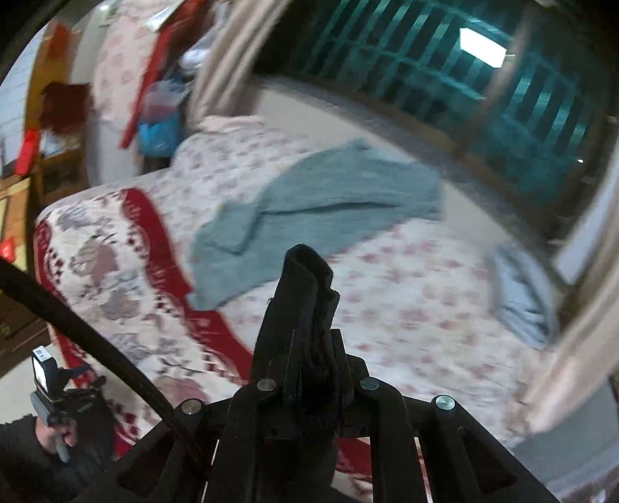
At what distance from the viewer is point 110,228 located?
604 millimetres

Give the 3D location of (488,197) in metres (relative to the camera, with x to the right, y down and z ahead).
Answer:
(0.623, -0.205, 0.674)

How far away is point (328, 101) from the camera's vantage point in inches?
35.00

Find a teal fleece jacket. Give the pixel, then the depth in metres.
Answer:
(329,207), 0.655 metres

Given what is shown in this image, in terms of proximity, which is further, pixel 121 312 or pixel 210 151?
pixel 210 151

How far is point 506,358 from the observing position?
18.89 inches

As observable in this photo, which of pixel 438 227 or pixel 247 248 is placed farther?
pixel 247 248

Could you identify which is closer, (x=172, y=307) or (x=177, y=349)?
(x=177, y=349)

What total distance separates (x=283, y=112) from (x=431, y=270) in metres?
0.862

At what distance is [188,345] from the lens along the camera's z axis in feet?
1.819

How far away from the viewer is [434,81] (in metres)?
0.690

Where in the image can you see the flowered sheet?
[409, 295]

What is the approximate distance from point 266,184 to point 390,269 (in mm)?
448

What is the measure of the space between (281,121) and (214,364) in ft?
3.136

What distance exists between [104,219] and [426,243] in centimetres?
101.4

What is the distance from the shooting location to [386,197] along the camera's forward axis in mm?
594

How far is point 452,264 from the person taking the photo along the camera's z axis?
1.923 feet

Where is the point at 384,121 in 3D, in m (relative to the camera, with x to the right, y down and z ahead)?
(0.287, -0.511, 0.824)

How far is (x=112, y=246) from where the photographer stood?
0.581 meters

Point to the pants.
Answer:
[525,298]
